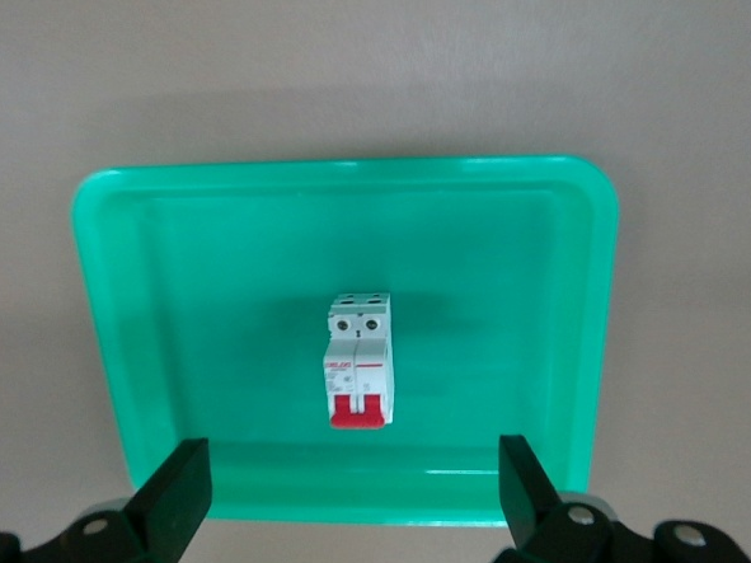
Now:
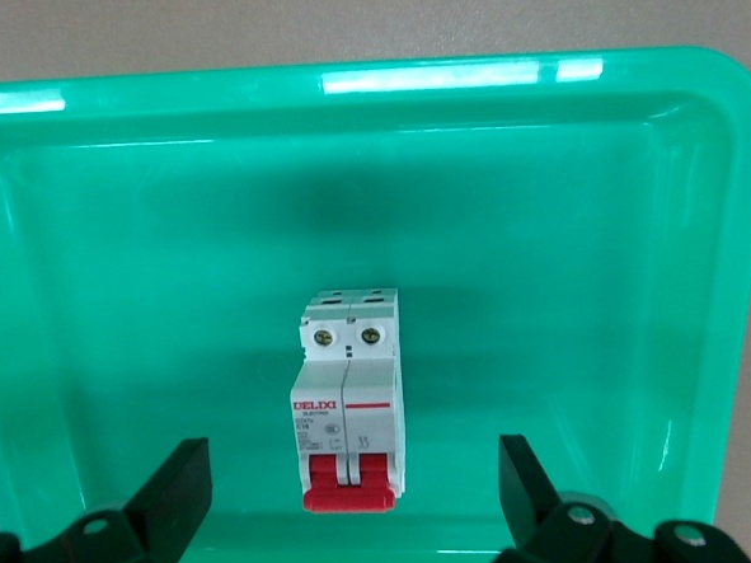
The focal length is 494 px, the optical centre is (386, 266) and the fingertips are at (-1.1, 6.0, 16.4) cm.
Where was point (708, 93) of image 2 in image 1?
[576, 182]
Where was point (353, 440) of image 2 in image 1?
[360, 386]
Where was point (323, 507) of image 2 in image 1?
[342, 425]
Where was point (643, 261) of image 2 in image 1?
[551, 277]
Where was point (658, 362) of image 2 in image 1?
[560, 343]
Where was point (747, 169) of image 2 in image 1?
[602, 227]
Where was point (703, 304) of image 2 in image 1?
[581, 306]
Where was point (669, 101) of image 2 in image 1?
[556, 183]
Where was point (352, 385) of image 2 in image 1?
[360, 353]
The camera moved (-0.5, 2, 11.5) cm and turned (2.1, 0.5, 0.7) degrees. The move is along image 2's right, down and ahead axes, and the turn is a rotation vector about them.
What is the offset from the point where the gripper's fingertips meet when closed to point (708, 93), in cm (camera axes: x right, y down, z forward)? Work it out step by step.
In image 1: (576, 182)
Lens distortion: small
Corrected for the turn = (576, 182) rotated by (-2.1, -0.5, -0.7) degrees = (569, 199)
Shift in x = 569 - 708 = -139 px
Pixels from centre = 569 - 386 = 183 px
Depth = (focal length * move right - pixels from centre * move ahead) / shift = (494 * (-0.5) - 183 * 11.5) / (-139) = (-247 - 2104.5) / (-139) = -2351.5 / (-139) = 16.9 cm
Right of the camera ~ 11.2 cm
Down from the camera ~ -6.0 cm
From the fingertips = (right, down, depth) - fingertips = (11.2, -6.0, 16.9) - (-1.1, 6.0, 16.4) = (12.3, -12.0, 0.5) cm
Would the fingertips close on that exact spot? no
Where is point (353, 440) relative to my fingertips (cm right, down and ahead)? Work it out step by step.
In image 1: (360, 386)
Lens distortion: small, but the shift is too small to rely on once the turn is undone
Estimated depth ~ 16.9 cm
Right of the camera = (x - centre x) * depth / focal length = (353 - 386) * 16.9 / 494 = -1.1 cm
Down from the camera = (y - centre y) * depth / focal length = (440 - 266) * 16.9 / 494 = 6.0 cm
From the fingertips = (right, down, depth) - fingertips = (-1.1, 6.0, 16.9) - (-1.1, 6.0, 16.4) = (0.0, 0.0, 0.5) cm
Would the fingertips close on that exact spot? maybe
